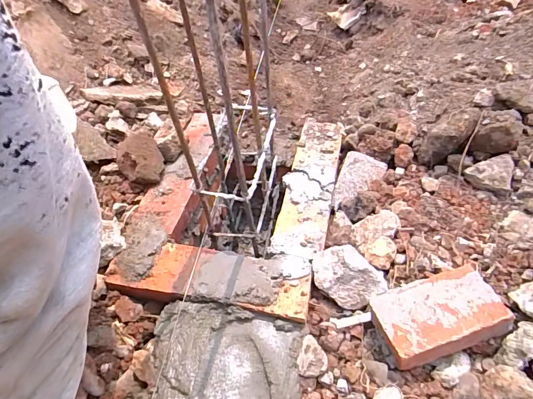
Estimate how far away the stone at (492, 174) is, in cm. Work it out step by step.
Opposite edges: (463, 173), (513, 173)
True size ≈ 7.8 cm
Size in pixels = 513 - 463 = 50 px
Focal length ≈ 370 px
Distance from the camera = focal length * true size / size in pixels = 370 * 7.8 / 50 = 57.7 cm
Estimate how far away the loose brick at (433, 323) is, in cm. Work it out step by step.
Opposite edges: (383, 338), (499, 295)
True size ≈ 14.2 cm
Size in pixels = sqrt((499 - 383)^2 + (338 - 295)^2) = 124 px
Distance from the camera = focal length * true size / size in pixels = 370 * 14.2 / 124 = 42.4 cm
